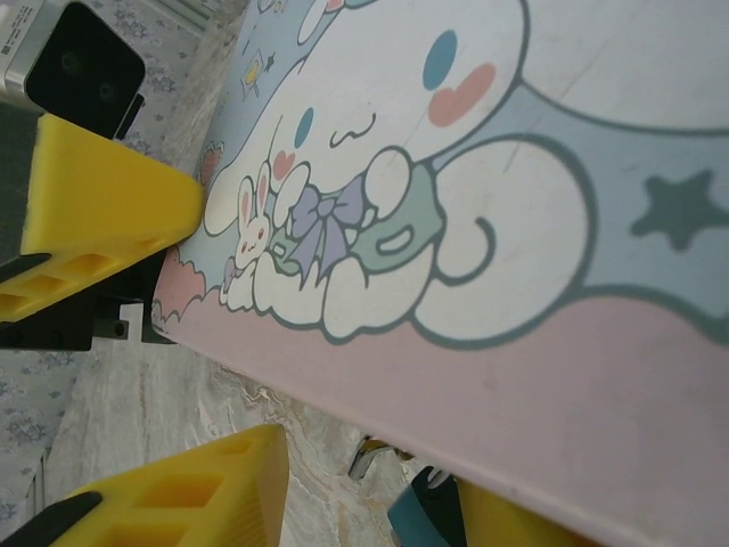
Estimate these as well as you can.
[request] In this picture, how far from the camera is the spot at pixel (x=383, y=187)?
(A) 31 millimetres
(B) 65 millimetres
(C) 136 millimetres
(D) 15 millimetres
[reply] B
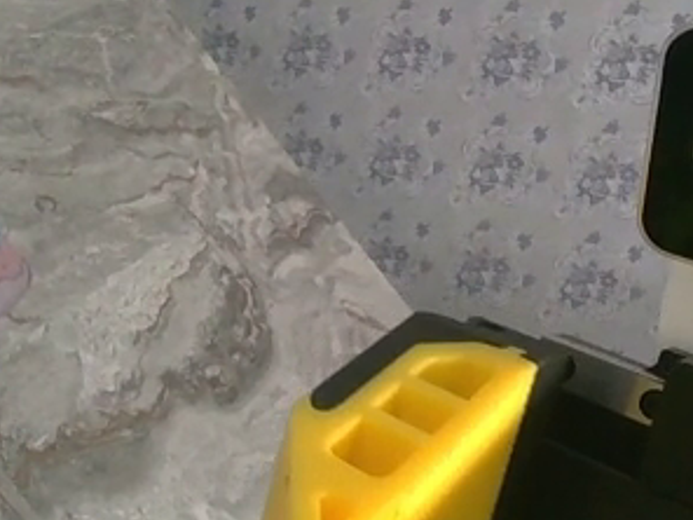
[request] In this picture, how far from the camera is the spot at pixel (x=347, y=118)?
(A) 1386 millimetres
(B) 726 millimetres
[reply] B
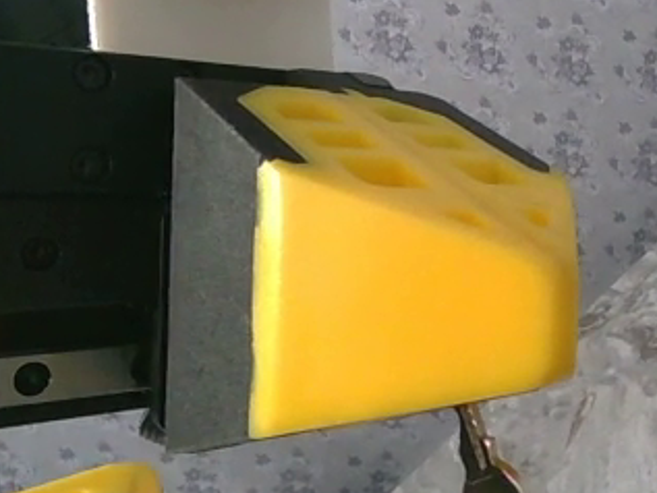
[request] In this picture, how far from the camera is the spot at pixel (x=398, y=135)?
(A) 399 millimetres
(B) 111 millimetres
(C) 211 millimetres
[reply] B
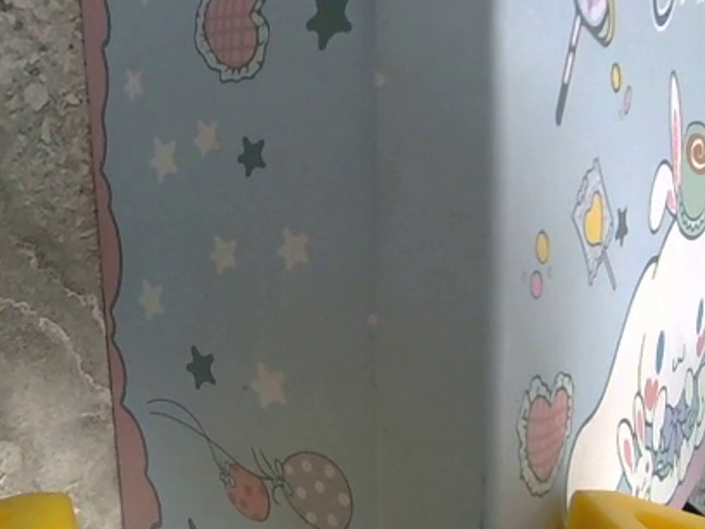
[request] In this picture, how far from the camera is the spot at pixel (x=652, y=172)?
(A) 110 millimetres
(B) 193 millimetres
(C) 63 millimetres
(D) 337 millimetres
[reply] A
